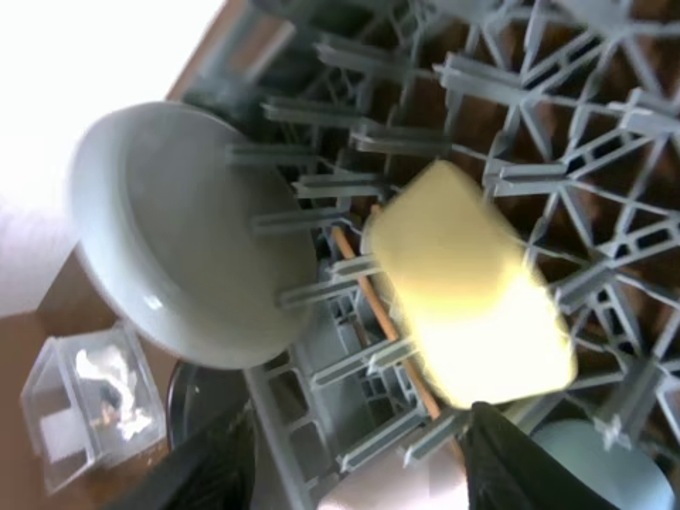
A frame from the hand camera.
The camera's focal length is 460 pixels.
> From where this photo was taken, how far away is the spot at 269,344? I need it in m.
Roughly 0.286 m
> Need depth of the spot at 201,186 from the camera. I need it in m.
Roughly 0.292 m
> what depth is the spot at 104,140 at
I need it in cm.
Roughly 25.3 cm
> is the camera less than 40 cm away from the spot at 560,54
Yes
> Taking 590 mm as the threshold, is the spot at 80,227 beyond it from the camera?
No
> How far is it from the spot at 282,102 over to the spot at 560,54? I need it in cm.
Roughly 17.3 cm
